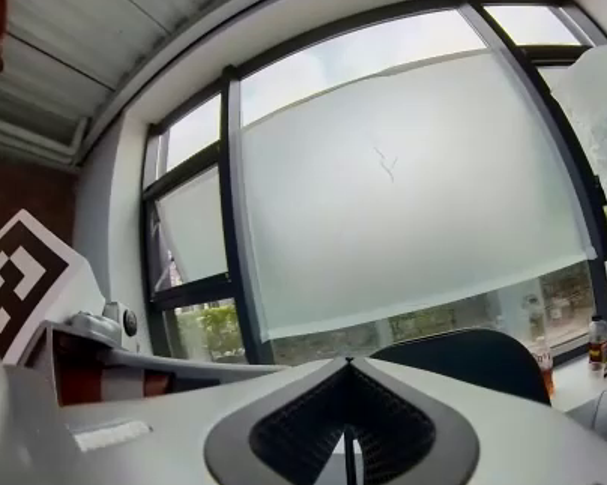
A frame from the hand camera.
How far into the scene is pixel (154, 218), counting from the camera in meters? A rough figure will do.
1.65
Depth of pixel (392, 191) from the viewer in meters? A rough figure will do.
0.93
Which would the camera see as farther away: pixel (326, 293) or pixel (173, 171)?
pixel (173, 171)
